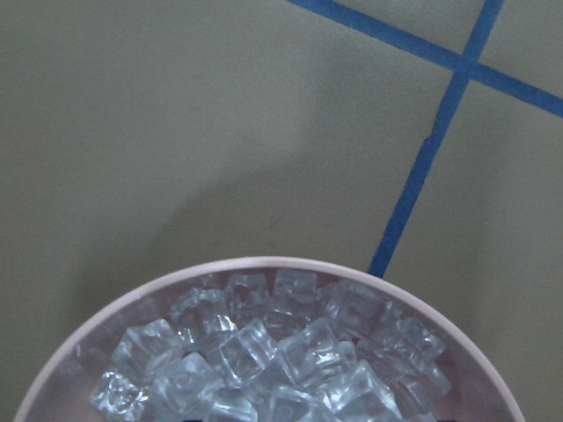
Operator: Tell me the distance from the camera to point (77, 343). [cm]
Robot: Measured from the camera, point (77, 343) is 14.5 centimeters away.
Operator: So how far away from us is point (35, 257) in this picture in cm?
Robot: The camera is separated from point (35, 257) by 24.1 centimeters.
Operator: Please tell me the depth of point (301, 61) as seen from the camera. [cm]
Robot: Point (301, 61) has a depth from the camera of 23.4 centimeters.
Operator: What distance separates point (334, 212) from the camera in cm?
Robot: The distance between the lens and point (334, 212) is 23.9 centimeters.
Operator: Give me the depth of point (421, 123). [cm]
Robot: By my estimate, point (421, 123) is 23.6 centimeters from the camera.
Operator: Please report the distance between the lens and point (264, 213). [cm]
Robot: By my estimate, point (264, 213) is 23.9 centimeters from the camera.
